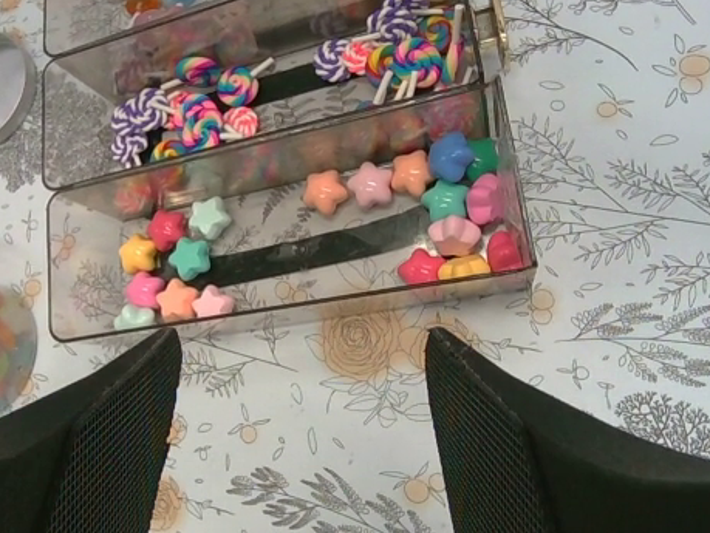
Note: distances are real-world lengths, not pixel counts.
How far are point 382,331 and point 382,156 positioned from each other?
8.8 centimetres

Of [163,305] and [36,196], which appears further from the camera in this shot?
[36,196]

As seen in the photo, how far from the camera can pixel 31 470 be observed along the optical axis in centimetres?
6.8

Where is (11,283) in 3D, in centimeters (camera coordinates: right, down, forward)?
(-22.0, 1.1, 37.1)

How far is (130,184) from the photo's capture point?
304mm

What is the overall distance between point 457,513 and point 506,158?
17.4cm

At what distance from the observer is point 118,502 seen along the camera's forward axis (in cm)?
9.8

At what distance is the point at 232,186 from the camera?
0.324m

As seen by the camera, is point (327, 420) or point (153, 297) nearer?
point (327, 420)

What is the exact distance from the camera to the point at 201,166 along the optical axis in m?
0.295

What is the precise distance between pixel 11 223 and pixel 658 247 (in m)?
0.374

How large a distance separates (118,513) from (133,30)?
0.287m

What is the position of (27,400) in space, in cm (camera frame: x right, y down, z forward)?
(-19.8, 8.2, 35.2)

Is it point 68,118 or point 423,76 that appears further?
point 68,118

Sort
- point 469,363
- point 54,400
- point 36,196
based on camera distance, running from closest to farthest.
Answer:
point 54,400
point 469,363
point 36,196

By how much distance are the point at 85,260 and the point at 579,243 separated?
27.7cm

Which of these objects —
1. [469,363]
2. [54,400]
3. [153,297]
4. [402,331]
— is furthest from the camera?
[153,297]

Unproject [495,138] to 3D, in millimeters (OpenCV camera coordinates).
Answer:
(65, -60, 288)

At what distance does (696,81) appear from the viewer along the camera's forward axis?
0.957 feet

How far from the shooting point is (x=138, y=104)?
0.359 meters

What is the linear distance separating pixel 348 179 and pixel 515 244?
0.092m

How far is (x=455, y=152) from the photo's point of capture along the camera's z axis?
283mm

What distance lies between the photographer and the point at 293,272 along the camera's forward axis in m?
0.323
